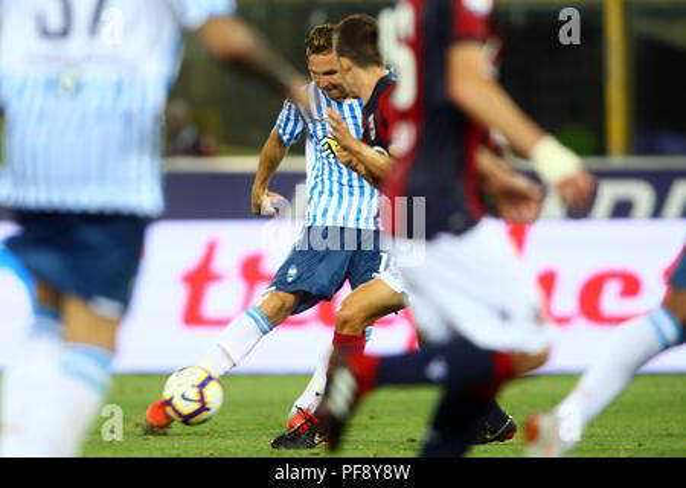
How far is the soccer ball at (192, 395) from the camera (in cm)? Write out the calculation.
Opposite edges: (161, 395), (223, 395)
True size ≈ 27.4 cm
Size in pixels = 223 - 161 = 62 px
Focal length ≈ 3010 px
Depth = focal length · true size / size in pixels = 3010 · 27.4 / 62 = 1330.2 cm
